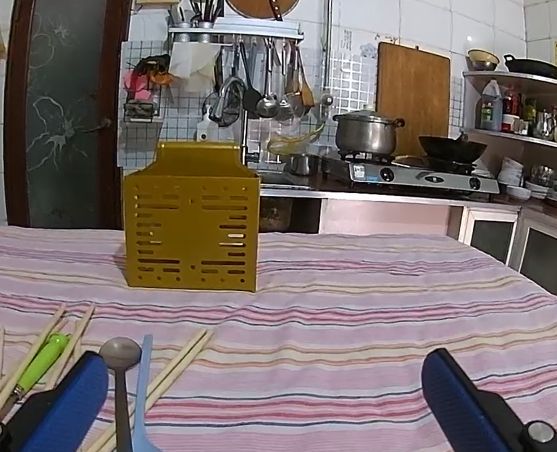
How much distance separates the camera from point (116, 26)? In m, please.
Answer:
~1.48 m
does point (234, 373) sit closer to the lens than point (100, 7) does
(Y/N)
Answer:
Y
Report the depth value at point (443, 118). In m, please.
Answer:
~1.82 m
